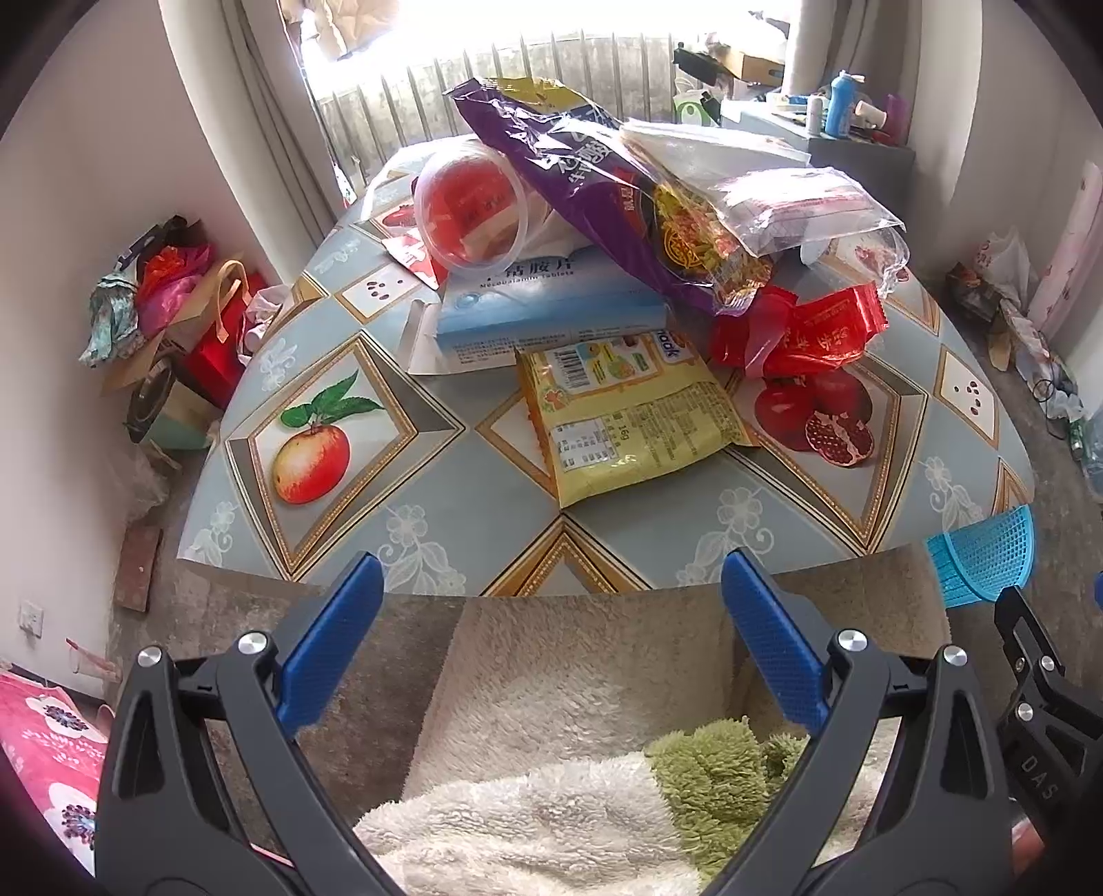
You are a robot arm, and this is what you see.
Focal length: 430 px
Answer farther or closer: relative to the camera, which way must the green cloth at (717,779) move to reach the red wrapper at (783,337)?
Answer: Farther.
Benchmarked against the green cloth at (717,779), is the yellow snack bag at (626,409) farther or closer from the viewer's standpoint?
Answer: Farther.
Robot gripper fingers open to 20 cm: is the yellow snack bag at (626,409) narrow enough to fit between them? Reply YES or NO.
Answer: YES.
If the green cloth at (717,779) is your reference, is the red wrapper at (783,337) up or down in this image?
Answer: Up.
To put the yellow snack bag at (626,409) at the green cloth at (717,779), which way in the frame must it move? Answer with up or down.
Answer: Down.
